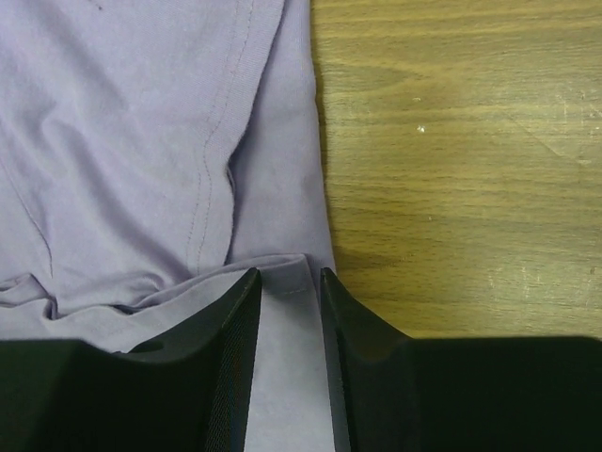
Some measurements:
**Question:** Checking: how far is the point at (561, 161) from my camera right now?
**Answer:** Approximately 128mm.

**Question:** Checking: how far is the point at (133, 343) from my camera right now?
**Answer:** Approximately 184mm.

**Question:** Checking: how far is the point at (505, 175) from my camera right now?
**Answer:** Approximately 134mm.

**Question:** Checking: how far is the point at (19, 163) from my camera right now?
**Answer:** Approximately 189mm.

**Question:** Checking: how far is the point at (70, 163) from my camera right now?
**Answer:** Approximately 179mm.

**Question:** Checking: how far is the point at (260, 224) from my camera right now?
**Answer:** Approximately 162mm.

